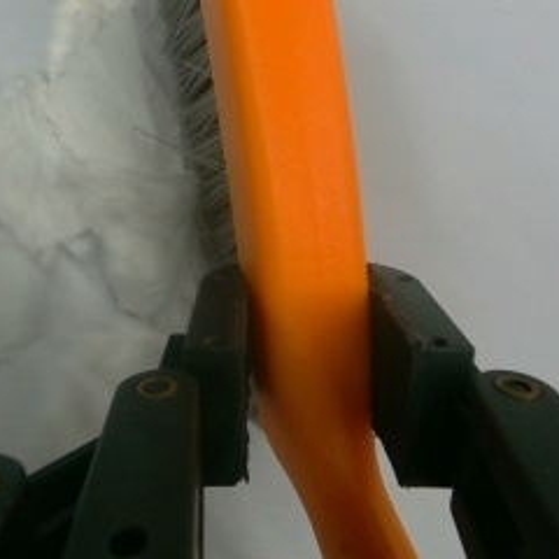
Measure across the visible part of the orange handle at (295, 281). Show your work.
Physical size ≈ 2.1 cm
Edges: (250, 288), (365, 271)
Size in the image = √((365 - 250)² + (288 - 271)²) = 116 px
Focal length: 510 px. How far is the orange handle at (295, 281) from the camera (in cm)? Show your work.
Depth = focal length × physical size / size in the image = 510 × 2.1 / 116 = 9.2 cm
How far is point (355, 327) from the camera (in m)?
0.091
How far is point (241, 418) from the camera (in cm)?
7.6
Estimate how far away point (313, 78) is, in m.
0.085
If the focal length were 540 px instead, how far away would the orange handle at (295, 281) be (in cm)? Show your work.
Depth = focal length × physical size / size in the image = 540 × 2.1 / 116 = 9.8 cm
